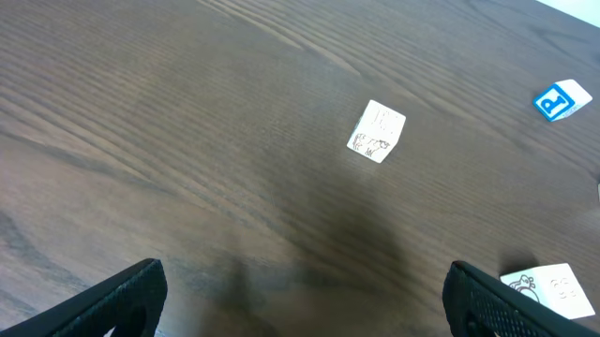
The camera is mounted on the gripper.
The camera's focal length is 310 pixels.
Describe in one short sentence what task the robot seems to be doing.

The gripper seems to be getting ready to pick up small blocks from a table.

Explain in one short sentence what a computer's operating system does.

It manages the computer's hardware and lets other programs run on it.

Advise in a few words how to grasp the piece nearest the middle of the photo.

Grip it gently by opposite sides.

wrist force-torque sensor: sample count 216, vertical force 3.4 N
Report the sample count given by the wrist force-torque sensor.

216 samples

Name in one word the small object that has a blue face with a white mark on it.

Block

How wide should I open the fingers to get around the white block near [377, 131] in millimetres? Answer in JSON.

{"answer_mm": 31}

